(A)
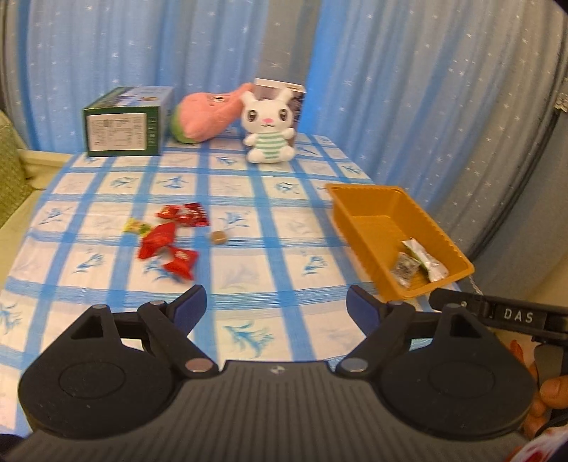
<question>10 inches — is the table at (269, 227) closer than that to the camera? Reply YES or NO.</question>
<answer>NO</answer>
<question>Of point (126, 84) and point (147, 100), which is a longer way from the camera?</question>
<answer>point (126, 84)</answer>
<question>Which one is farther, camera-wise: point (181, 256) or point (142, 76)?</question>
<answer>point (142, 76)</answer>
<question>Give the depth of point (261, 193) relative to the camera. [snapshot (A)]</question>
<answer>22.0 inches</answer>
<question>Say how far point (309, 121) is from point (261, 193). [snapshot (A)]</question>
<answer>20.4 inches</answer>
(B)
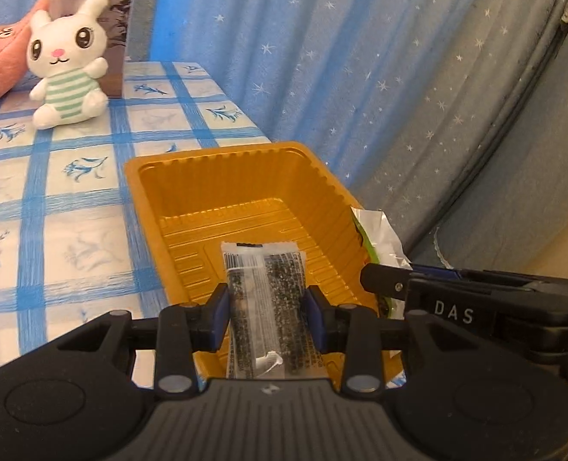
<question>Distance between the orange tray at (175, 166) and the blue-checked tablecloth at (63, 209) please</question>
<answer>5.4 inches</answer>
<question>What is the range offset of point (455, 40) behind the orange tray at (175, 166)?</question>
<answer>18.4 inches</answer>
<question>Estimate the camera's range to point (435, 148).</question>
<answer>41.2 inches</answer>
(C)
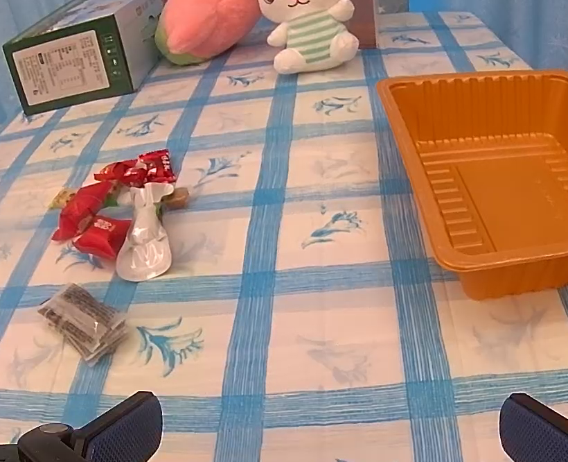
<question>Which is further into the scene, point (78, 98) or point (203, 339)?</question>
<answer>point (78, 98)</answer>
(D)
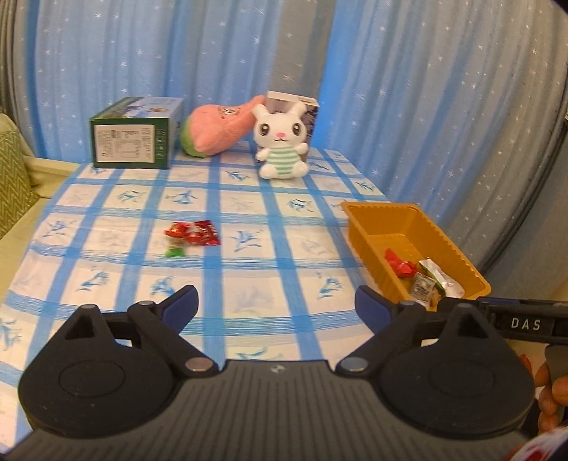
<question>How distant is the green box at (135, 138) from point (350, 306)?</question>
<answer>22.4 inches</answer>
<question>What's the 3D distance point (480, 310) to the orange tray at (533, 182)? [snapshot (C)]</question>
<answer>6.8 inches</answer>
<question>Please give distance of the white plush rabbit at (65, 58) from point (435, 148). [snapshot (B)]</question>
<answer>44.2 inches</answer>
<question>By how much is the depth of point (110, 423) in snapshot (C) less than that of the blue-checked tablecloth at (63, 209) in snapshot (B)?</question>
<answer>7.5 inches</answer>
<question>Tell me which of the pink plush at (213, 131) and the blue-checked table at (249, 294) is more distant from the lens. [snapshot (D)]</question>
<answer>the pink plush</answer>
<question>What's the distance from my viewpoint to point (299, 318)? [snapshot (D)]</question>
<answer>13.8 inches</answer>
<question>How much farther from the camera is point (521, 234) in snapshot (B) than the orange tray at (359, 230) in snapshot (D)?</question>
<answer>17.8 inches</answer>
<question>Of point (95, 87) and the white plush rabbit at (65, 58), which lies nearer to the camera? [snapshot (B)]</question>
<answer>the white plush rabbit at (65, 58)</answer>
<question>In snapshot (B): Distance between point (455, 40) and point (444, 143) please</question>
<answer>14.8 inches</answer>
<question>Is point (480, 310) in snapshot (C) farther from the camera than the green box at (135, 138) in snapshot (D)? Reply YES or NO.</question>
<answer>NO</answer>
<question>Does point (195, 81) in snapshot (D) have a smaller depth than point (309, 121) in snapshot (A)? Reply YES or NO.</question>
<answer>YES</answer>
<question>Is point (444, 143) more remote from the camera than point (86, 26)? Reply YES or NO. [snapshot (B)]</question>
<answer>YES</answer>
